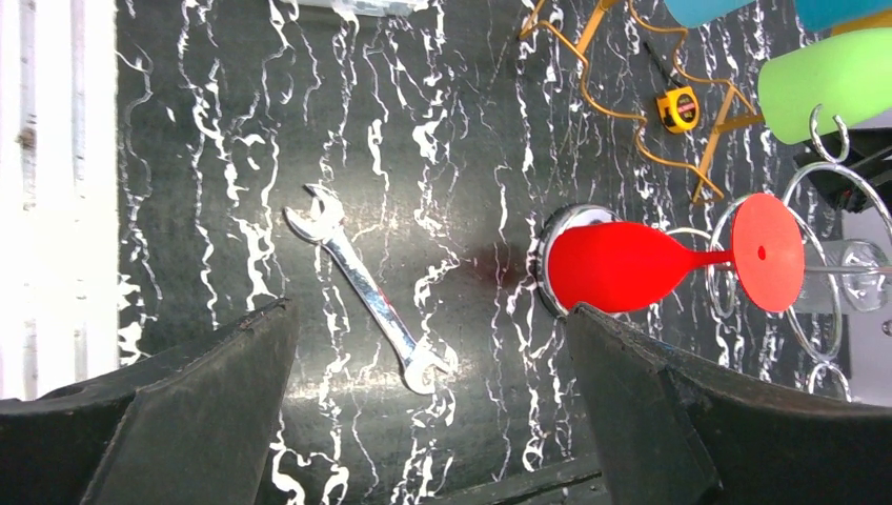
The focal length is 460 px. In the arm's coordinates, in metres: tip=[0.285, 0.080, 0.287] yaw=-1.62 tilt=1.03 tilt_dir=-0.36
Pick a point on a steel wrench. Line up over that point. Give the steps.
Steel wrench: pixel (320, 230)
Where the gripper would land: (288, 297)
Offset right in the image ~ 0.024 m
Offset up in the image ~ 0.058 m
Image right, in the arm's axes = (cos(yaw), sin(yaw)) = (cos(-1.62), sin(-1.62)) = (-0.049, -0.999)
Image up, in the arm's axes = (-sin(yaw), cos(yaw)) = (0.999, -0.049)
Move = offset right * image right + offset up * image up = 0.024 * (-0.049, -0.999) + 0.058 * (0.999, -0.049) = (0.057, -0.027) m
Target = tip + move = (0.285, 0.080) + (0.057, -0.027) = (0.342, 0.053) m
Length of the move = sqrt(0.057**2 + (-0.027)**2) = 0.063 m
Already lined up (within 0.02 m)? 0.063 >= 0.02, so no
